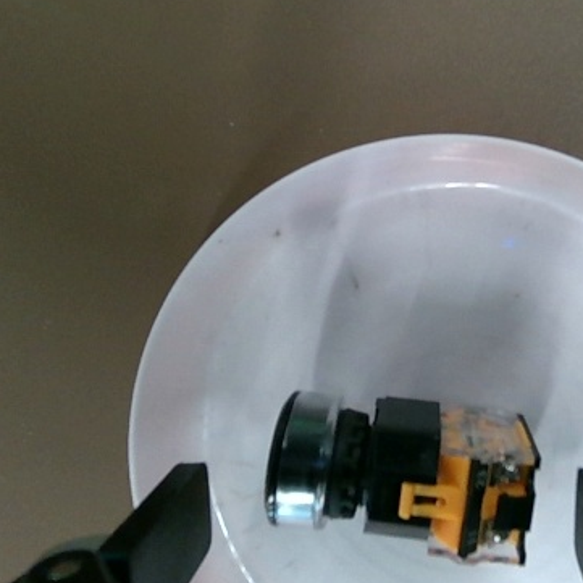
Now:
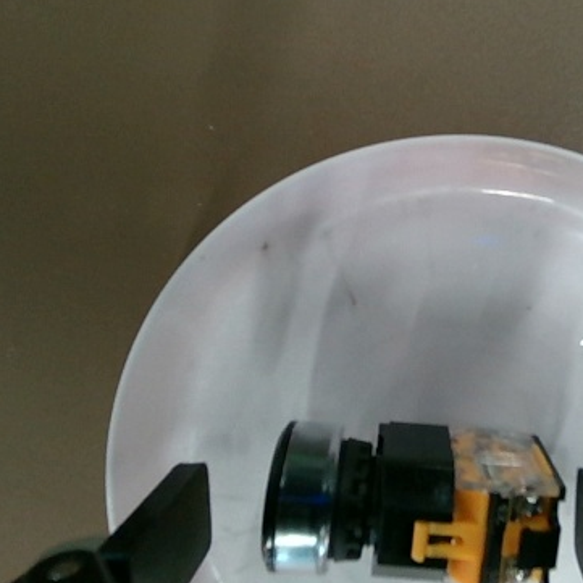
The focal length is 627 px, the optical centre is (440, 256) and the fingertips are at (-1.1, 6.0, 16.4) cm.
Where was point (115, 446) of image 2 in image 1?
[138, 412]
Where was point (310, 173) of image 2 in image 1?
[319, 166]
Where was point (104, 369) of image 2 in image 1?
[130, 339]
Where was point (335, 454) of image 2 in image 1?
[332, 421]
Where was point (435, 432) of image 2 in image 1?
[427, 406]
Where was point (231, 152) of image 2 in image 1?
[250, 147]
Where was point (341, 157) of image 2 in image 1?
[347, 152]
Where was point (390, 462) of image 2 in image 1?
[383, 431]
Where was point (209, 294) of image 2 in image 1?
[224, 276]
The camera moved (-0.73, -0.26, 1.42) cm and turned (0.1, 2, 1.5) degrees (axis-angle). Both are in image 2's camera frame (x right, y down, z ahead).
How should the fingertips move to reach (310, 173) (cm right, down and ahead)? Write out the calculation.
Match in image 1: (319, 166)
Lens distortion: small
Corrected for the turn = (319, 166) rotated by (-0.1, -2, -1.5) degrees = (294, 170)
Parallax in x = 294 - 310 = -16 px
Pixels from centre = 294 - 440 = -146 px
Depth = (focal length · move right - pixels from centre · move ahead) / parallax = (627 · (-0.73) - (-146) · 1.42) / (-16) = (-457.71 - (-207.32)) / (-16) = -250.39 / (-16) = 15.6 cm
Right of the camera = (x - centre x) · depth / focal length = (310 - 440) · 15.6 / 627 = -3.2 cm
Down from the camera = (y - centre y) · depth / focal length = (173 - 256) · 15.6 / 627 = -2.1 cm
Offset = (right, down, depth) - fingertips = (-3.2, -2.1, 15.6) - (-1.1, 6.0, 16.4) = (-2.1, -8.1, -0.8) cm
If I closed now, would that point be between the fingertips? no
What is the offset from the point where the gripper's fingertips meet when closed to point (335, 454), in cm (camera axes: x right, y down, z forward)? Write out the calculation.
Match in image 1: (332, 421)
Lens distortion: small
Corrected for the turn = (332, 421) rotated by (-0.1, -2, -1.5) degrees = (314, 426)
Parallax in y = 426 - 454 = -28 px
Pixels from centre = 426 - 256 = 170 px
Depth = (focal length · move down - pixels from centre · move ahead) / parallax = (627 · (-0.26) - 170 · 1.42) / (-28) = (-163.02 - 241.4) / (-28) = -404.42 / (-28) = 14.4 cm
Right of the camera = (x - centre x) · depth / focal length = (335 - 440) · 14.4 / 627 = -2.4 cm
Down from the camera = (y - centre y) · depth / focal length = (454 - 256) · 14.4 / 627 = 4.5 cm
Offset = (right, down, depth) - fingertips = (-2.4, 4.5, 14.4) - (-1.1, 6.0, 16.4) = (-1.3, -1.5, -2.0) cm
If I closed now, would that point be between the fingertips? maybe
